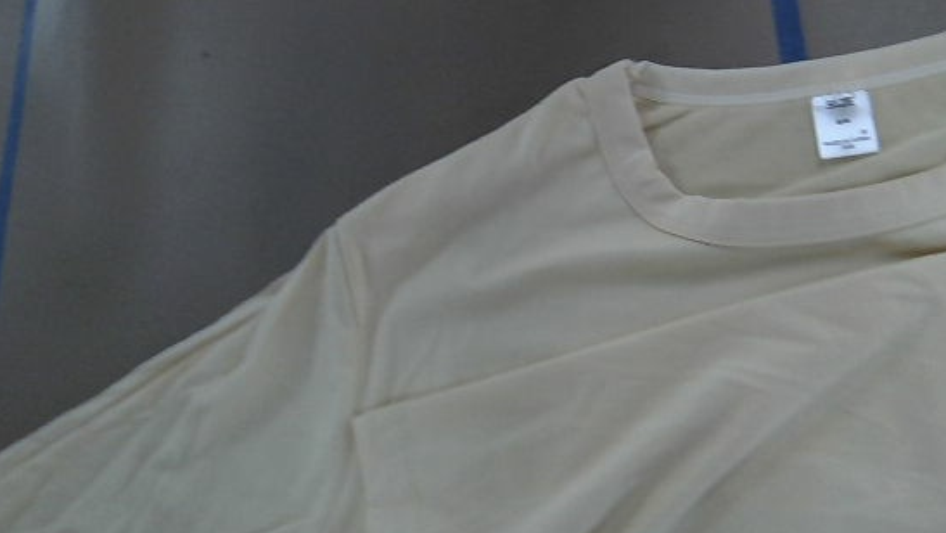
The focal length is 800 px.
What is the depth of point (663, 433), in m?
0.294
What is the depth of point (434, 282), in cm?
33.6
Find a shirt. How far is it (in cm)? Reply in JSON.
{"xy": [639, 359], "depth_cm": 30.4}
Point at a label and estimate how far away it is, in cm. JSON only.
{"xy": [843, 115], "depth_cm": 30.6}
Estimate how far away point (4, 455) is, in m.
0.372
